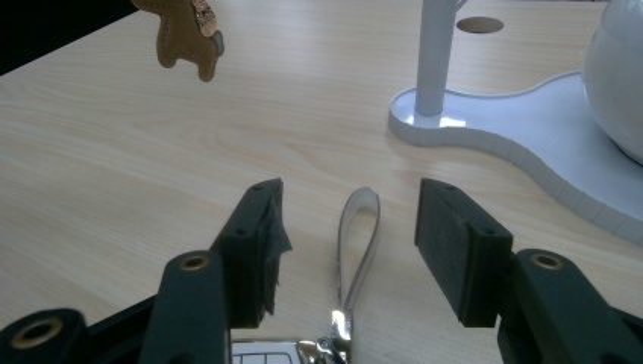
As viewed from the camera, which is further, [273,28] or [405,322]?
[273,28]

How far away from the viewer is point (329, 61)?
34.8 cm

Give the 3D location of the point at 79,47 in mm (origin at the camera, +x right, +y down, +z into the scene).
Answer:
(-345, -192, 468)

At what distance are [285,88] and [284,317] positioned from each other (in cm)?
22.2

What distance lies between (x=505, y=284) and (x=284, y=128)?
8.87 inches

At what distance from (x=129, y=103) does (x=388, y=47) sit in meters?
0.276

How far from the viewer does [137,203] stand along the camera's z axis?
23.1 cm

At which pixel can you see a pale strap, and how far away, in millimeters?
[358, 243], 188 millimeters

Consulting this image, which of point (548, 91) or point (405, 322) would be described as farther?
point (548, 91)

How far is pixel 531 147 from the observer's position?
0.668ft

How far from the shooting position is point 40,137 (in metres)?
0.309

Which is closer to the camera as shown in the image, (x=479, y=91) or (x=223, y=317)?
(x=223, y=317)

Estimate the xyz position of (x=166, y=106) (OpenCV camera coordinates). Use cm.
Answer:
(-15.2, -7.3, 32.2)

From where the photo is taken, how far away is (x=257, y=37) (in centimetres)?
41.7

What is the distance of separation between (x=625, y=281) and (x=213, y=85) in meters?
0.348

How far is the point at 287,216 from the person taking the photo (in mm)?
208

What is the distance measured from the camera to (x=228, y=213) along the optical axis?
0.215m

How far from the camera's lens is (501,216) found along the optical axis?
0.189m
